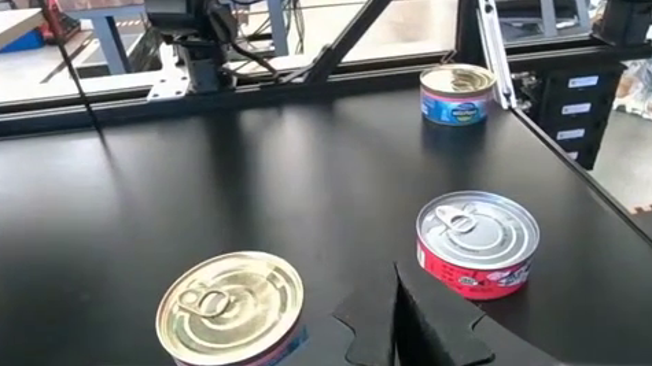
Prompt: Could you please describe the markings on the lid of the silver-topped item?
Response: It has circular ridges running around it.

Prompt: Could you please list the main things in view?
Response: Three tins, a black table, dark gripper fingers and a metal frame

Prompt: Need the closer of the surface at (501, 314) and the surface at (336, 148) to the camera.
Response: surface at (501, 314)

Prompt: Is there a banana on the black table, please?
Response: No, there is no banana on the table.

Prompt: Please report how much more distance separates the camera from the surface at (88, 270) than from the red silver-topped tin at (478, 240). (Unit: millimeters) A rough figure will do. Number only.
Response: 59

